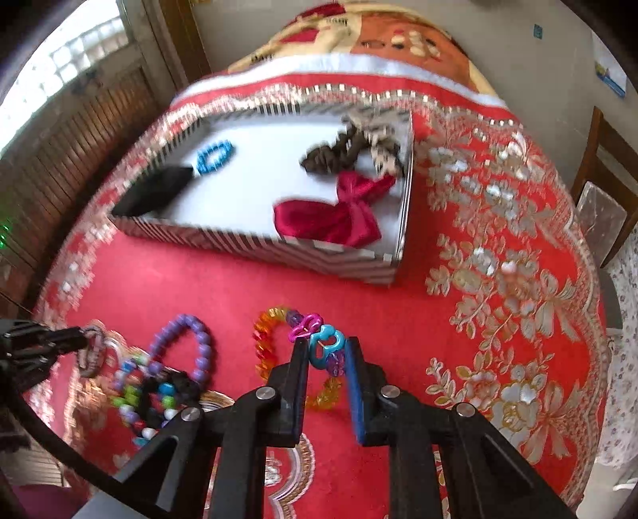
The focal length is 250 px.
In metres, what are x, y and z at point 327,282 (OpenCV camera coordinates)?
(0.004, 0.000, 0.177)

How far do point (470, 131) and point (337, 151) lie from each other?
212 mm

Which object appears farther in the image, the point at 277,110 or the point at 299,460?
the point at 277,110

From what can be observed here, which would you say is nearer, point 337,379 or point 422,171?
point 337,379

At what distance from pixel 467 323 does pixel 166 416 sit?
0.723ft

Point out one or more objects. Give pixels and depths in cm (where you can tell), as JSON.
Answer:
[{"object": "blue bracelet", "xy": [215, 156]}, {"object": "orange bead bracelet", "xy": [263, 347]}, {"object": "striped box", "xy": [259, 248], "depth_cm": 17.0}]

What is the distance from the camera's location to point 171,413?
125mm

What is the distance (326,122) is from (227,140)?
146 mm

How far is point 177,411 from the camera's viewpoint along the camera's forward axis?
127mm

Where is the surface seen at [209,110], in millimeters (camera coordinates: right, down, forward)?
(-206, -318, 335)

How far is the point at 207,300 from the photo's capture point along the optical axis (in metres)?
0.18

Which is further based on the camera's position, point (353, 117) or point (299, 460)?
point (353, 117)

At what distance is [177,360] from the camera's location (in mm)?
159

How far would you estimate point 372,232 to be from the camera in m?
0.15

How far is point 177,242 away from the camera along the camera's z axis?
0.21 meters

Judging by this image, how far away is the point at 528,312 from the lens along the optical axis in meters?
0.15

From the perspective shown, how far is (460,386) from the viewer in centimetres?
13.2
